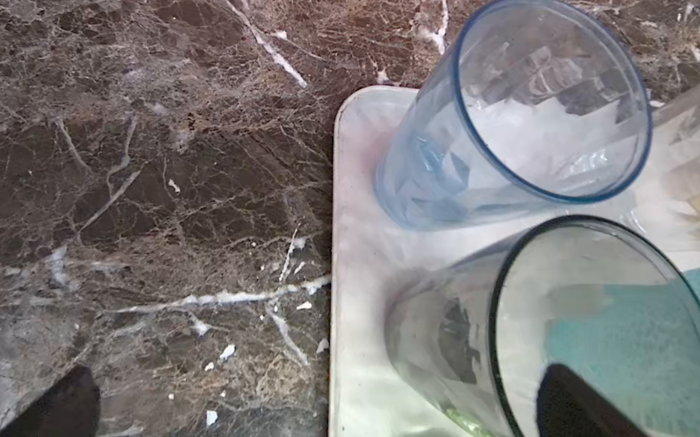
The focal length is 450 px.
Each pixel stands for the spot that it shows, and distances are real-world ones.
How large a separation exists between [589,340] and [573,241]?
57mm

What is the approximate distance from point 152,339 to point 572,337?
21.2 cm

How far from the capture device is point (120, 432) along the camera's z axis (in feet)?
0.81

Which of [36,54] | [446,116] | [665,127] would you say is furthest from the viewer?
[36,54]

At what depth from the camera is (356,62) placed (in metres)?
0.32

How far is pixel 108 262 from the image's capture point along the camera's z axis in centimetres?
25.6

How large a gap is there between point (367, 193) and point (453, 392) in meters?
0.14

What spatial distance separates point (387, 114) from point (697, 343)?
0.649 feet

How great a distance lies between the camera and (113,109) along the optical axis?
0.885 feet

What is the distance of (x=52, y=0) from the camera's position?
0.886ft

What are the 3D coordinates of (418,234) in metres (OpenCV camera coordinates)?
(0.043, 0.007, 0.302)

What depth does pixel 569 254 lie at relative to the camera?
0.18 metres

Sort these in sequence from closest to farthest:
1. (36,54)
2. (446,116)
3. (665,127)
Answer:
1. (446,116)
2. (665,127)
3. (36,54)

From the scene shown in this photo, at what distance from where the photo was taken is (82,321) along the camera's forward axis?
0.817 feet

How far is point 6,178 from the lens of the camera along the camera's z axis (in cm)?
24.9

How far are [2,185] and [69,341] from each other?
0.09m

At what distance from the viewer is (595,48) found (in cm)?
18.8

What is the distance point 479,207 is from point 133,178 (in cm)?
20.0

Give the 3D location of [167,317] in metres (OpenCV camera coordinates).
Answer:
(-0.105, 0.050, 0.260)

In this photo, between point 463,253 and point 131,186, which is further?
point 463,253

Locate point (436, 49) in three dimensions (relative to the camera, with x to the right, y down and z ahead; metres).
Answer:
(0.066, -0.122, 0.336)

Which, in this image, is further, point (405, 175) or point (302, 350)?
point (302, 350)

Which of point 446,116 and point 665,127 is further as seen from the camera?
point 665,127
